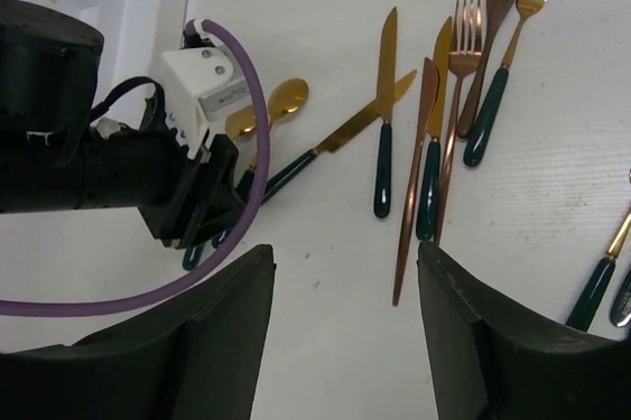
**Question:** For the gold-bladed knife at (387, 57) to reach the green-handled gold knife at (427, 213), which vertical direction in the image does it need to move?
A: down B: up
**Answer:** A

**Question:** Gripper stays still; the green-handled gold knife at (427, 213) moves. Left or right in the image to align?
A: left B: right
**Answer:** A

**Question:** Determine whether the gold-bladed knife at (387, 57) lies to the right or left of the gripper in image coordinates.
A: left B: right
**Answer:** B

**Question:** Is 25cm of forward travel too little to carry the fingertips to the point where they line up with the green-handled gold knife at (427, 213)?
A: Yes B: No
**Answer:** B

